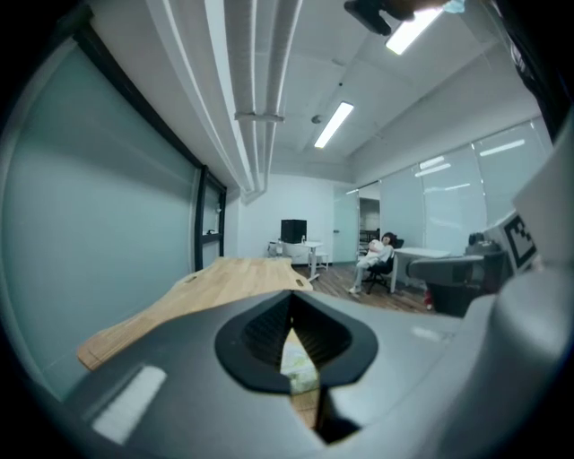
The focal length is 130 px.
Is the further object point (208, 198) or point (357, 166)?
point (357, 166)

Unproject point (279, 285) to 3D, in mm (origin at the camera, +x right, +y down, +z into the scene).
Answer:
(-51, 361, 754)

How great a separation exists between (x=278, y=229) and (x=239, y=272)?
2.654m

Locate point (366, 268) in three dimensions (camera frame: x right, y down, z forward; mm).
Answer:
(1322, 749, 2039)

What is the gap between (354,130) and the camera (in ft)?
9.256

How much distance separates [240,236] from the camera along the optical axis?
272.9cm

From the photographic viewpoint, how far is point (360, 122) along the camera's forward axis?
250.5 centimetres

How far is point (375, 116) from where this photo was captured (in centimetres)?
223.6

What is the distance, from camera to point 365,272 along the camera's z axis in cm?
266.8

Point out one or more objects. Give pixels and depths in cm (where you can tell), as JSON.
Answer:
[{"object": "pack", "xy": [300, 368]}, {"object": "table", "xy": [223, 279], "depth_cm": 78.9}]

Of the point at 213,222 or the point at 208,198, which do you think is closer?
the point at 208,198

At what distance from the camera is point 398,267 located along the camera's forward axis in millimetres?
2351

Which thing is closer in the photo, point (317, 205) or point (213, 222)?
point (213, 222)

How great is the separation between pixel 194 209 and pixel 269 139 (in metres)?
1.163

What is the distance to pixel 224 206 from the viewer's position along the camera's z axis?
236.6 centimetres

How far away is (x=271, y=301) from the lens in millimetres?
90

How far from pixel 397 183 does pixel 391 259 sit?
1.798 m

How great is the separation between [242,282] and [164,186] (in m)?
0.999
